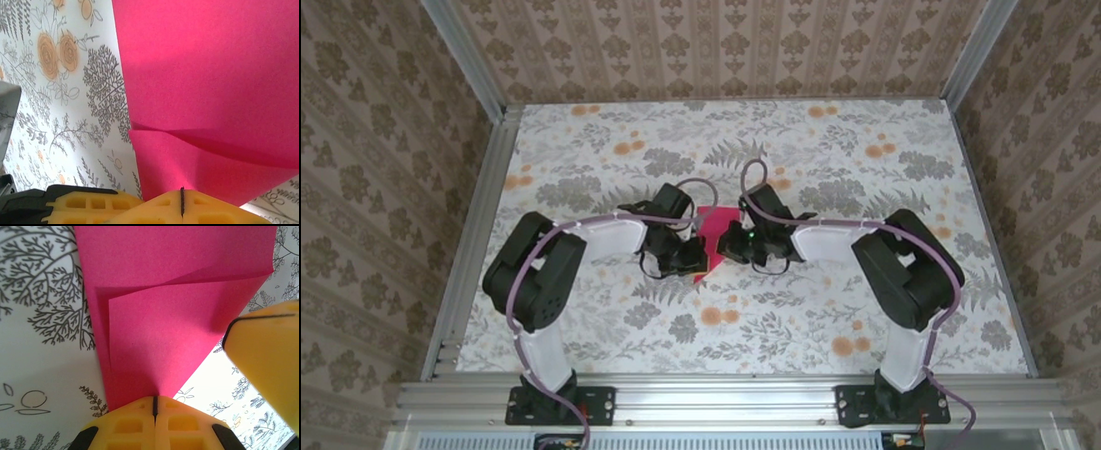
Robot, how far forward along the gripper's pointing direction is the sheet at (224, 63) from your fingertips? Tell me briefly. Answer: Around 0.7 inches to go.
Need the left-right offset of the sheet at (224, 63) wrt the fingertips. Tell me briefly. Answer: Maybe 0.6 inches right.
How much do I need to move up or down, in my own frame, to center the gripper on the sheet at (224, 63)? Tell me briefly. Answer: 2.1 inches up in the tool frame.
